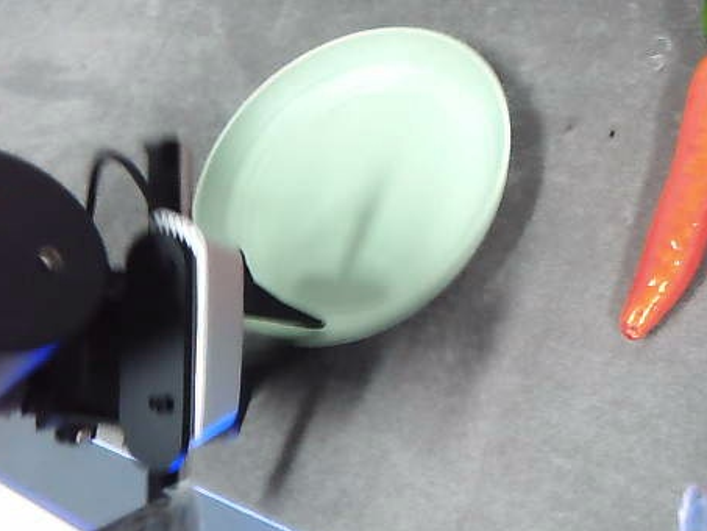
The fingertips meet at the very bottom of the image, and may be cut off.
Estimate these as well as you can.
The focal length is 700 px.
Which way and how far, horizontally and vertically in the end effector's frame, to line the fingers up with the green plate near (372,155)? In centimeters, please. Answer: Go 4.4 centimeters left and 4.0 centimeters up.
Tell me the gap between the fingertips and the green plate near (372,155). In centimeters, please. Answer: roughly 33.5 centimeters
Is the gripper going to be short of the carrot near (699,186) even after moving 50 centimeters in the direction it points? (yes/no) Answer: no
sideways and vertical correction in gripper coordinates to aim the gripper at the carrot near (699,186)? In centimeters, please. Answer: You'd move 11.4 centimeters right and 3.5 centimeters up.
